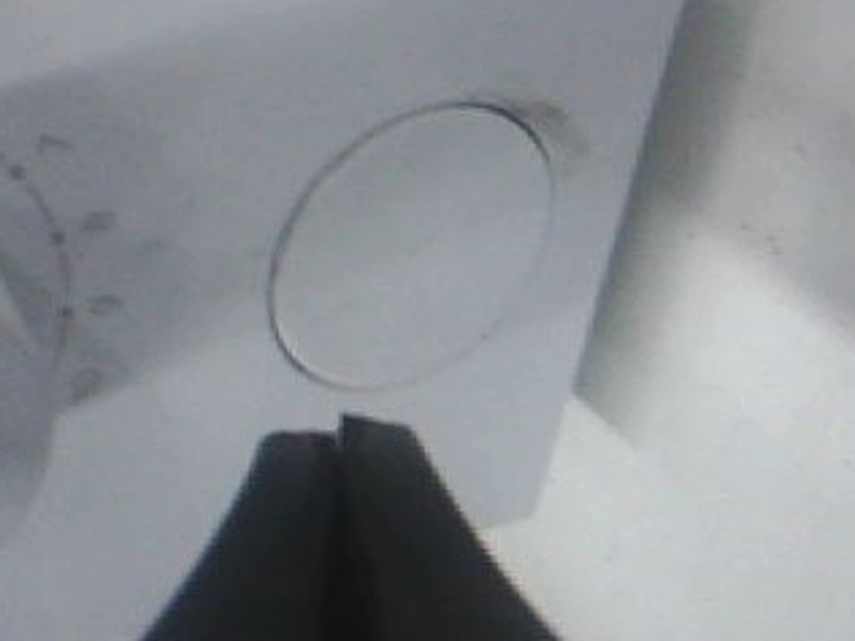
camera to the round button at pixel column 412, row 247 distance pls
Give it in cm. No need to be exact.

15 centimetres

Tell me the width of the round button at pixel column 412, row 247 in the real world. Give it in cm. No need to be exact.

4 centimetres

